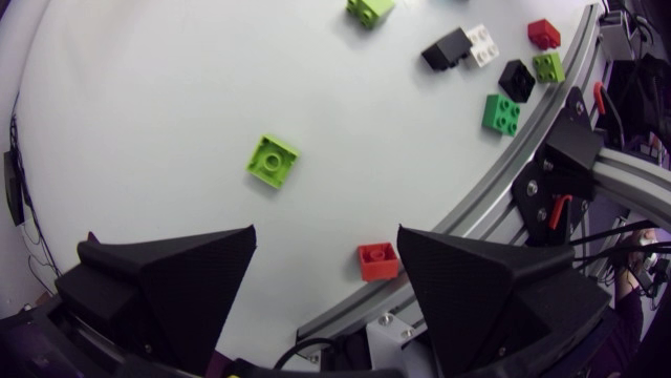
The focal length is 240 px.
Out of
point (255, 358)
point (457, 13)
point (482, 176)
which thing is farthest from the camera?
point (255, 358)

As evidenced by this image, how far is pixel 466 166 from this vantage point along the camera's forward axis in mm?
198

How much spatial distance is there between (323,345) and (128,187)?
283 mm

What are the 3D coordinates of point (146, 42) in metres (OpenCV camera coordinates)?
(-0.189, -0.136, 0.169)

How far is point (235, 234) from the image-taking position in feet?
0.284

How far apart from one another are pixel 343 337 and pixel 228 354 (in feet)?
0.743

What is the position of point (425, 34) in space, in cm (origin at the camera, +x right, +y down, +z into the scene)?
(8.7, -12.0, 17.0)

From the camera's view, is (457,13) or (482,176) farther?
(482,176)

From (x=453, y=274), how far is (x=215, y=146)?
0.201 metres

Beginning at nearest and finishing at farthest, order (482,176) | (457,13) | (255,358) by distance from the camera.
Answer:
(457,13)
(482,176)
(255,358)

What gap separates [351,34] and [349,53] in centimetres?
1.7

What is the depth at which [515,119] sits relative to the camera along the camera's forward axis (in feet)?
0.546

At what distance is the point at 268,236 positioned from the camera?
0.709 ft

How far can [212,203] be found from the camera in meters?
0.209

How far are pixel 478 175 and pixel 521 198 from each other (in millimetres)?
53

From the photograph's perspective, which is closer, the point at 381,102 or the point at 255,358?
the point at 381,102

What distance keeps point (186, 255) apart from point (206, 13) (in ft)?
0.710

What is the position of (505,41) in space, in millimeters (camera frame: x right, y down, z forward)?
(187, -134, 165)

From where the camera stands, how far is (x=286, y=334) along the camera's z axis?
25.1cm

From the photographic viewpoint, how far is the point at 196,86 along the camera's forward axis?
18.3 centimetres

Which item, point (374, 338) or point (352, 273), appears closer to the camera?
point (374, 338)

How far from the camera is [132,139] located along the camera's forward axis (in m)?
0.195

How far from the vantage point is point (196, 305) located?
56mm
